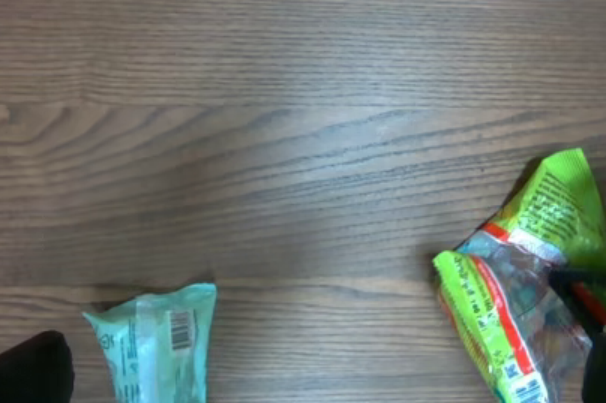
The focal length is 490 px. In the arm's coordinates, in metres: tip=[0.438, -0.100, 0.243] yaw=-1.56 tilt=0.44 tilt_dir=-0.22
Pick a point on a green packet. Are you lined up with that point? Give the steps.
Green packet: at (524, 339)
Spot straight below the gripper: (282, 226)
Gap right in the picture ≈ 0.152 m
Gap up in the picture ≈ -0.067 m
Picture right, in the arm's axes = (cos(yaw), sin(yaw)) = (cos(-1.56), sin(-1.56)) = (0.011, -1.000)
Picture up, in the arm's axes = (-sin(yaw), cos(yaw)) = (1.000, 0.011)
Move = gap right × picture right + gap up × picture up = 0.152 × (0.011, -1.000) + (-0.067) × (1.000, 0.011) = (-0.065, -0.153) m
Target = tip + move = (0.438, -0.100) + (-0.065, -0.153) = (0.373, -0.253) m
Distance to move = √((-0.065)² + (-0.153)²) = 0.166 m
Lined up (within 0.02 m)? 0.166 ≥ 0.02, so no
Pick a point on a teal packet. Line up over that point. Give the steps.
Teal packet: at (150, 330)
Spot straight below the gripper: (282, 226)
Gap right in the picture ≈ -0.084 m
Gap up in the picture ≈ -0.063 m
Picture right, in the arm's axes = (cos(yaw), sin(yaw)) = (cos(-1.56), sin(-1.56)) = (0.011, -1.000)
Picture up, in the arm's axes = (-sin(yaw), cos(yaw)) = (1.000, 0.011)
Move = gap right × picture right + gap up × picture up = -0.084 × (0.011, -1.000) + (-0.063) × (1.000, 0.011) = (-0.064, 0.083) m
Target = tip + move = (0.438, -0.100) + (-0.064, 0.083) = (0.374, -0.017) m
Distance to move = √((-0.064)² + 0.083²) = 0.105 m
Lined up to begin with (within 0.02 m)? 0.105 ≥ 0.02, so no
